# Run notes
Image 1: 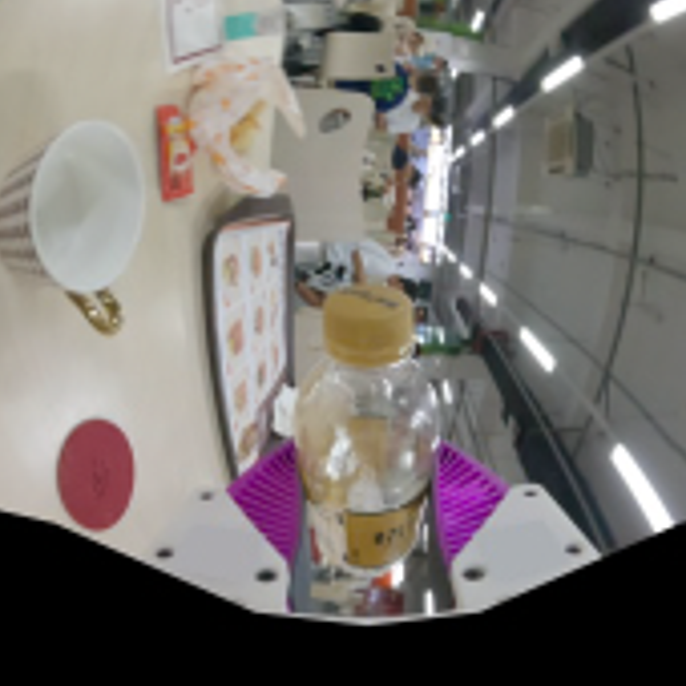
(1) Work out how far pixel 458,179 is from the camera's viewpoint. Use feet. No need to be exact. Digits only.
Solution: 22
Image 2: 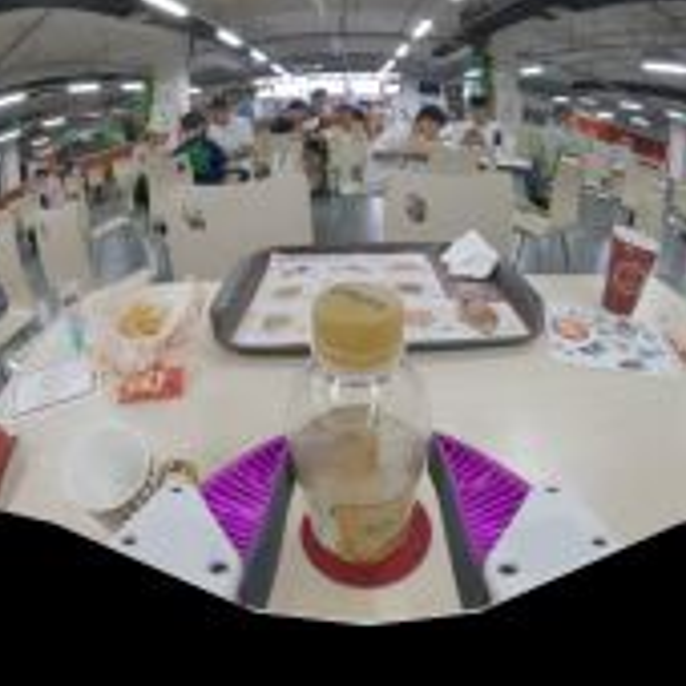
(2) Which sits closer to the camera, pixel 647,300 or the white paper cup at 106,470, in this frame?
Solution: white paper cup at 106,470
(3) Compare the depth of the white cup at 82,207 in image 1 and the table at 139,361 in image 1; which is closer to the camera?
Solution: white cup
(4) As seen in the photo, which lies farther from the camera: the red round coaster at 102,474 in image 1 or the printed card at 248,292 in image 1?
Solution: printed card
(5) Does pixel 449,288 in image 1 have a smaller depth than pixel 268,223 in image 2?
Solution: No
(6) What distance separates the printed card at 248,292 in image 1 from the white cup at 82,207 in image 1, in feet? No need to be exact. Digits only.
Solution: 1
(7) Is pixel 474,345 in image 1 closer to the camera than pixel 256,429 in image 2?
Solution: No
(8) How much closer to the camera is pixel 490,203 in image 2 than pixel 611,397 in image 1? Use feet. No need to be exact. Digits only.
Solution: 7
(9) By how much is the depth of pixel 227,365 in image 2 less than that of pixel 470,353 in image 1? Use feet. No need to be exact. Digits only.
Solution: 22
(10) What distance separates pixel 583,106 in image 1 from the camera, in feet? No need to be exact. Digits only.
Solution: 9
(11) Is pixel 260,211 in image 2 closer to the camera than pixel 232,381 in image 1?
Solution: No
